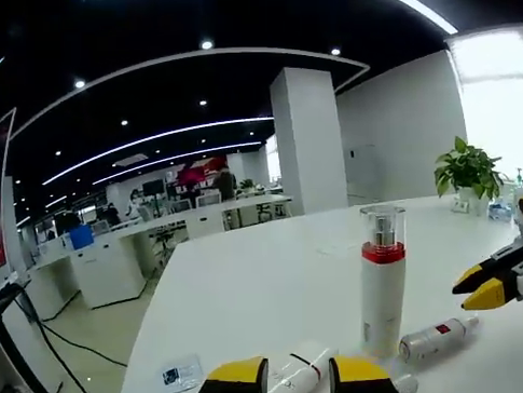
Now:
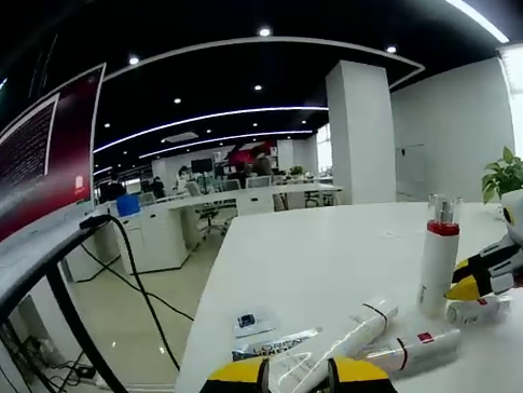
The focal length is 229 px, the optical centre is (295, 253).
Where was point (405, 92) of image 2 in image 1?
[351, 94]
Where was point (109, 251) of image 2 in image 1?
[69, 286]
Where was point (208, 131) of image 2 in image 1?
[157, 151]
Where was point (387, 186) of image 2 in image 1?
[337, 191]
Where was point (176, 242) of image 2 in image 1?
[131, 271]
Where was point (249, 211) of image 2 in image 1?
[199, 232]
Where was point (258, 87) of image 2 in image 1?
[203, 103]
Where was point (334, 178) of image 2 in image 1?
[284, 188]
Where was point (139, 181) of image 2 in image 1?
[94, 209]
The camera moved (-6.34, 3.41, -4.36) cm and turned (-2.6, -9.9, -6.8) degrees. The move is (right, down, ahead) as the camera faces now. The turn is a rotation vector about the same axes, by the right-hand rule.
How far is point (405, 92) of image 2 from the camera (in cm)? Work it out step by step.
Same point in image 1: (351, 94)
Lens distortion: too large to triangulate
Depth by eye ≈ 258.7 cm
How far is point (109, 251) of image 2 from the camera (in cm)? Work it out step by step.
Same point in image 1: (69, 286)
Lens distortion: too large to triangulate
Depth by eye ≈ 253.8 cm
